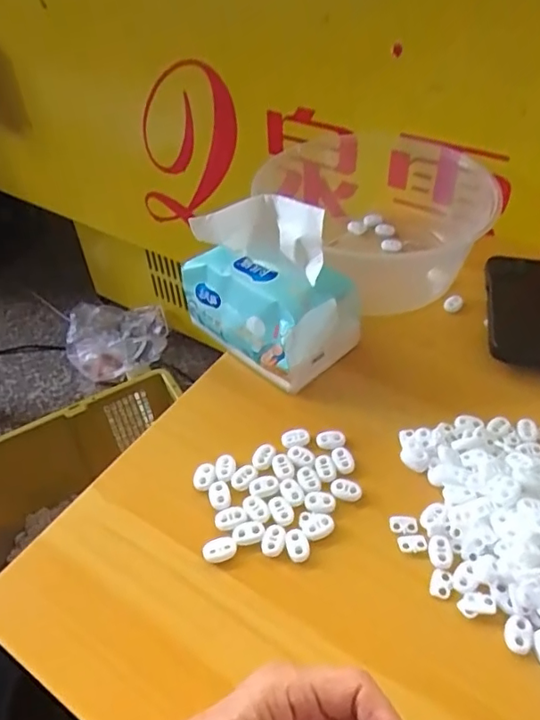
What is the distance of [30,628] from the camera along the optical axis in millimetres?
359

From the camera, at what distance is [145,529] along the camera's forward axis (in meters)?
0.40

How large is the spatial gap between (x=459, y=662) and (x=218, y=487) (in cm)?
19.2

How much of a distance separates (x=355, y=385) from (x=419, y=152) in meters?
0.30

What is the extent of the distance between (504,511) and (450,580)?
0.188 feet

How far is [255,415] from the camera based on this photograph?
1.531ft

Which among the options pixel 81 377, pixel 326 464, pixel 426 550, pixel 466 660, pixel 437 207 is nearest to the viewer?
pixel 466 660

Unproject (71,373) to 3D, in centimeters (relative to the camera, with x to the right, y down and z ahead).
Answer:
(-43.9, 3.1, 122.8)

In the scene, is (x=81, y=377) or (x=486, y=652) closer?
(x=486, y=652)

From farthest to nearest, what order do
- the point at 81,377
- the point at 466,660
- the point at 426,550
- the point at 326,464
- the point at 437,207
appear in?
the point at 81,377 > the point at 437,207 > the point at 326,464 > the point at 426,550 > the point at 466,660

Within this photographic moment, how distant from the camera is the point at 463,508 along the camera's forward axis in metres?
0.38

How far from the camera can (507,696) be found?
32.0cm

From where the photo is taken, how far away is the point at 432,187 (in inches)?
24.95

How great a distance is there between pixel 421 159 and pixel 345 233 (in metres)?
0.12

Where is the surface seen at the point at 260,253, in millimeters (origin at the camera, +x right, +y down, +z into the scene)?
(-8, -95, 496)

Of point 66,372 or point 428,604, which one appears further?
point 66,372

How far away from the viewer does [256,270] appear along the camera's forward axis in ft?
1.55

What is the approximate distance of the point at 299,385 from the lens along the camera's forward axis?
1.562 ft

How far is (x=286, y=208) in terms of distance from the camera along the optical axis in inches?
17.41

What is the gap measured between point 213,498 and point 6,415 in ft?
3.12

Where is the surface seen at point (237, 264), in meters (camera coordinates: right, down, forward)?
(-0.028, -0.082, 0.477)

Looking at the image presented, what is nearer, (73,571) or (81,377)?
(73,571)

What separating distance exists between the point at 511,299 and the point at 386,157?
0.23 metres
